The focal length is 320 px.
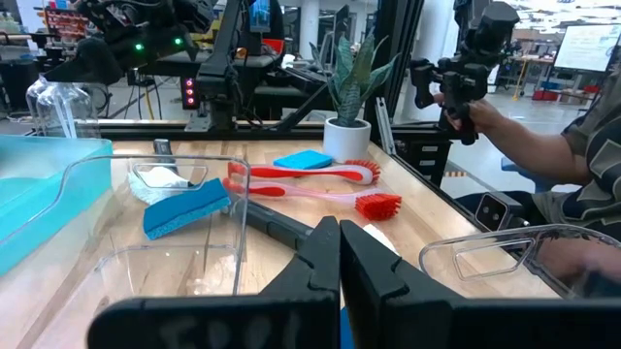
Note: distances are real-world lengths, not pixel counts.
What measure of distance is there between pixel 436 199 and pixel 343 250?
491mm

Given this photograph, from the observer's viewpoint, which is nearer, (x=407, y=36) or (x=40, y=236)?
(x=40, y=236)

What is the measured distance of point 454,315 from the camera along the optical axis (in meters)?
0.036

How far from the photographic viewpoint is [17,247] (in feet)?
1.089

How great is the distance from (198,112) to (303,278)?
88.8cm

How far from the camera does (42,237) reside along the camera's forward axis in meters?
0.365

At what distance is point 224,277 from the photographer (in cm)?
33.7

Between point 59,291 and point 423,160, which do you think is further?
point 423,160

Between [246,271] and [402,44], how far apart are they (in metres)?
0.717

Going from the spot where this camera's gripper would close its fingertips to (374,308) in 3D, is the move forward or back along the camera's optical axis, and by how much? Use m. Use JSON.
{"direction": "back", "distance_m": 0.044}

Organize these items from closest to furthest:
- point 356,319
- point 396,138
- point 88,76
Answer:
1. point 356,319
2. point 88,76
3. point 396,138

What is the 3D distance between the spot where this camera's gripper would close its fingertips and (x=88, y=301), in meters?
0.310

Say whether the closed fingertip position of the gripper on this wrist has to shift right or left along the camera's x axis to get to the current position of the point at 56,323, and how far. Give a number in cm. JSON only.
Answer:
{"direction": "left", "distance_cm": 23.7}

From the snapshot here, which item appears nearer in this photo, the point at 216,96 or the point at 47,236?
the point at 47,236

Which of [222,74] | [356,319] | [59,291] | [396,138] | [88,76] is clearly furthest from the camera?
[396,138]

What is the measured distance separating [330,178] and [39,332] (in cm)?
43.8

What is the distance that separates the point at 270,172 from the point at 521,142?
0.449 meters

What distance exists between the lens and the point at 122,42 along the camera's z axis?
446 mm

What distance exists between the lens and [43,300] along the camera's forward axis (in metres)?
0.296

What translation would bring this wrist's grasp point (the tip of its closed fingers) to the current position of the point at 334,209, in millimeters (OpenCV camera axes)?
(22, 29, 372)

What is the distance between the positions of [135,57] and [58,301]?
0.340 metres

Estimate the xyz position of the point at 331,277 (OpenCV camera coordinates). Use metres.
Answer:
(0.004, 0.021, 0.066)

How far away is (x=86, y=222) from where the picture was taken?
16.32 inches

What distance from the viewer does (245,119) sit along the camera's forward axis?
832 mm

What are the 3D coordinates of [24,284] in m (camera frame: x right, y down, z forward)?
(-0.287, 0.106, 0.310)

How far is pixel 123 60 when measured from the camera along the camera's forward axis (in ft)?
1.489

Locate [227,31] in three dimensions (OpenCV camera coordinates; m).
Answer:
(-0.178, -0.305, 0.649)
